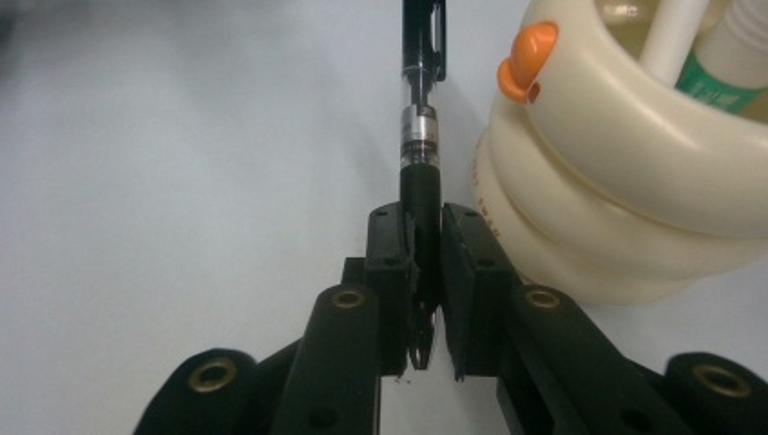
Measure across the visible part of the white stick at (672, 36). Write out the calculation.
Actual size ≈ 1.2 cm
Endpoints: (651, 27), (691, 44)
Size in pixels = √((691 − 651)² + (44 − 27)²) = 43 px
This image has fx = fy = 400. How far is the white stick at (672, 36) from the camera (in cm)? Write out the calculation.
Depth = focal length × actual size ÷ size in pixels = 400 × 1.2 ÷ 43 = 11.2 cm
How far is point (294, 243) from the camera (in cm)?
17.5
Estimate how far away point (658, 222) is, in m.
0.10
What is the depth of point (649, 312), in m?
0.16
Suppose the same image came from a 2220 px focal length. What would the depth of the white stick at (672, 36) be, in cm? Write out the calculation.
Depth = focal length × actual size ÷ size in pixels = 2220 × 1.2 ÷ 43 = 62.0 cm
